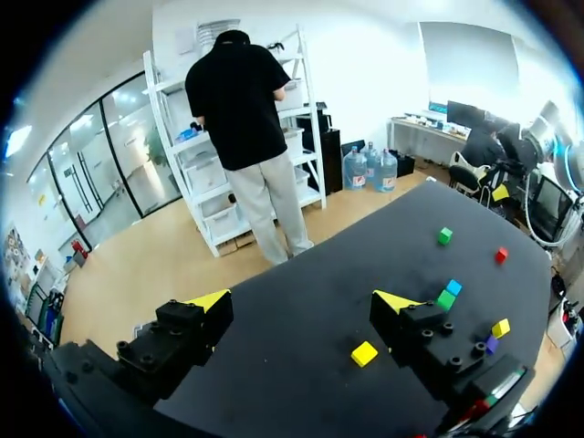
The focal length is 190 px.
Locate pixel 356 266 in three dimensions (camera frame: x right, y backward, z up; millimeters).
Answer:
(124, -409, -98)

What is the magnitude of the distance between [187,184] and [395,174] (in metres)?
1.970

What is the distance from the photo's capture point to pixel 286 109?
4.034 ft

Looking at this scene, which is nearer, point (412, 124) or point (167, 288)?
point (167, 288)

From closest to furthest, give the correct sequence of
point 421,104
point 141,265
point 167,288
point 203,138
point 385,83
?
1. point 203,138
2. point 167,288
3. point 141,265
4. point 385,83
5. point 421,104

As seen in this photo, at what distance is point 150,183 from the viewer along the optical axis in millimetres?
2254

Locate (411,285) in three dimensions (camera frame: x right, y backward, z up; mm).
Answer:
(233, -343, -131)

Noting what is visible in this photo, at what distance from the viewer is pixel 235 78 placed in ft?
2.059

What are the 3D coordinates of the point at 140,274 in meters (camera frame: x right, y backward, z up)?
(-1.615, -1.378, -0.514)

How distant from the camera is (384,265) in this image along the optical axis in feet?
1.302

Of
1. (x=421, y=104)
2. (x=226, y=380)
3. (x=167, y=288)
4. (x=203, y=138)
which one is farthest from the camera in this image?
(x=421, y=104)

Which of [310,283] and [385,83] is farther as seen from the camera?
[385,83]

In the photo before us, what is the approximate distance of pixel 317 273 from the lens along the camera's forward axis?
1.353 feet

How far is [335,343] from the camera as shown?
11.07 inches

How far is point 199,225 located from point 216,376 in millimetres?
1283

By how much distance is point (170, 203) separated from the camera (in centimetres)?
254.5

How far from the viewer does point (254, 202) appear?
3.334 ft

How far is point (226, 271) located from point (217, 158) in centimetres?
84.3

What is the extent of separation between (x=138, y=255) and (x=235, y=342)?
220.5cm

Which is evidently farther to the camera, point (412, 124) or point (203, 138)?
point (412, 124)

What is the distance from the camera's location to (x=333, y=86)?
1.692m

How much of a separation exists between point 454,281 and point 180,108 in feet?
6.350

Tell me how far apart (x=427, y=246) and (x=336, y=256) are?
9.65 inches
